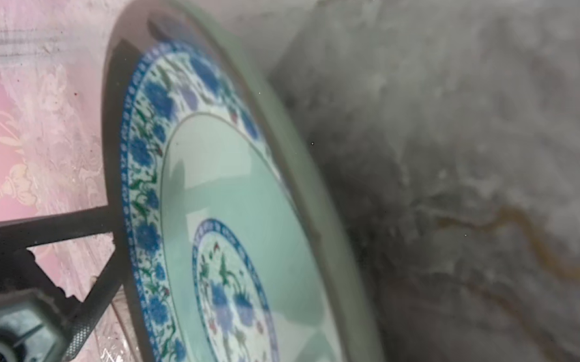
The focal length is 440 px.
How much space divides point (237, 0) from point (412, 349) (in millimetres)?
75

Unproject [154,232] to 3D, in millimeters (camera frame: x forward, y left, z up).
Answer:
(142, 45, -16)

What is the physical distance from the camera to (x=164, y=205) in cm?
13.3

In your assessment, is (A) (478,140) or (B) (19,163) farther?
(B) (19,163)

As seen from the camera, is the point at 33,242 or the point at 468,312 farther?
the point at 33,242

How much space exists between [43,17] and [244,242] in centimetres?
25.3

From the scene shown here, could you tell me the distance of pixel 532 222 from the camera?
5.6cm

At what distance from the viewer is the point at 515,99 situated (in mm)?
55

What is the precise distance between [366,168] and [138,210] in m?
0.10

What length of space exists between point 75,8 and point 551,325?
0.738 ft

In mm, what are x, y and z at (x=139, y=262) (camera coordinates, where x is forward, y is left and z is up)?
(155, 55, -28)

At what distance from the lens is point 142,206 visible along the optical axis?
14.3 centimetres

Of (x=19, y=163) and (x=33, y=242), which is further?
(x=19, y=163)

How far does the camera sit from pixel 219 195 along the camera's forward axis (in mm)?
106

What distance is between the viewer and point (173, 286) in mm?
141

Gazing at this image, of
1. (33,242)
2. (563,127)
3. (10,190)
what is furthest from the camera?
(10,190)

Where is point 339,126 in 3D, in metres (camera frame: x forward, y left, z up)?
(0.081, -0.009, 0.008)

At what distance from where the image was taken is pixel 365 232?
8.0 cm

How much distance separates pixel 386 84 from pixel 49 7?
25.6cm

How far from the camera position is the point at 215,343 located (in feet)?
0.41

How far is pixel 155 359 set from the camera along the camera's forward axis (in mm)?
151

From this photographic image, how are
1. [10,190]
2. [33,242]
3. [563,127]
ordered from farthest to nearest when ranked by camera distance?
[10,190]
[33,242]
[563,127]
